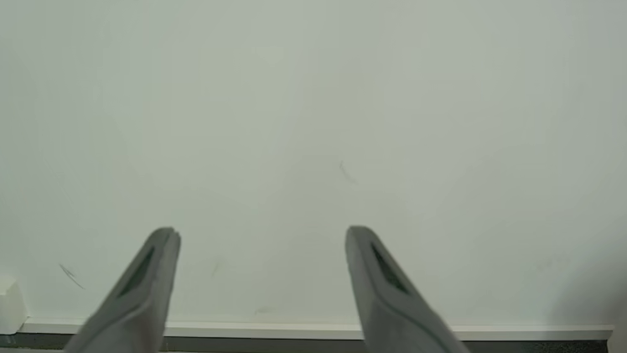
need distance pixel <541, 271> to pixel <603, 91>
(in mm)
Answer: 301 mm
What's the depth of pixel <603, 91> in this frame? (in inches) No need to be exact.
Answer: 25 in
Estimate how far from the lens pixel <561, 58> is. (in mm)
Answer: 611 mm
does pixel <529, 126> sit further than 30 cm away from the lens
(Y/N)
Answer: Y
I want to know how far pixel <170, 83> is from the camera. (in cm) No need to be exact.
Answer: 57 cm
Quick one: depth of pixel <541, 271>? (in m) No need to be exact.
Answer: 0.74 m
